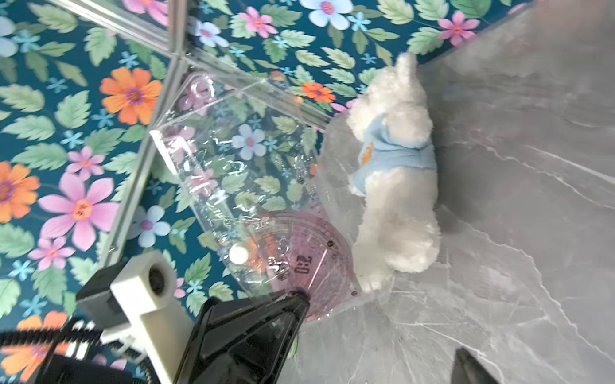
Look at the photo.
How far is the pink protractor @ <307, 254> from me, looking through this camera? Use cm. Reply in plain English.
The pink protractor @ <307, 254> lies at roughly 21.7 centimetres from the camera.
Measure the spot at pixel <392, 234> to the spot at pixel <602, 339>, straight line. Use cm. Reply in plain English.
The distance from the spot at pixel <392, 234> to the spot at pixel <602, 339> is 17.6 centimetres.
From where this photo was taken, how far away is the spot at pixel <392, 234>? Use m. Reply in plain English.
The distance between the lens and the spot at pixel <392, 234> is 0.285 metres.
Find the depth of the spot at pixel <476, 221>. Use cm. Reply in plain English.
Seen from the camera, the spot at pixel <476, 221> lies at a depth of 33.0 centimetres.
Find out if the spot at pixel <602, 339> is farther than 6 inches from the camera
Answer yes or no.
yes
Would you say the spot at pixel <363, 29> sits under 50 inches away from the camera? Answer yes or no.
yes
